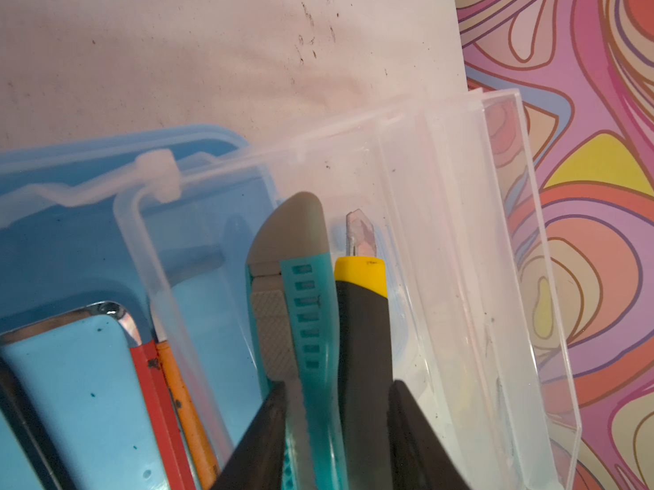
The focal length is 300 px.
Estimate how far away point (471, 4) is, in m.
0.497
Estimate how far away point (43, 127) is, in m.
0.135
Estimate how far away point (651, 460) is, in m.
0.402
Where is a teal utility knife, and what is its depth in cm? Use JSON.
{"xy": [292, 298], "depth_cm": 9.0}
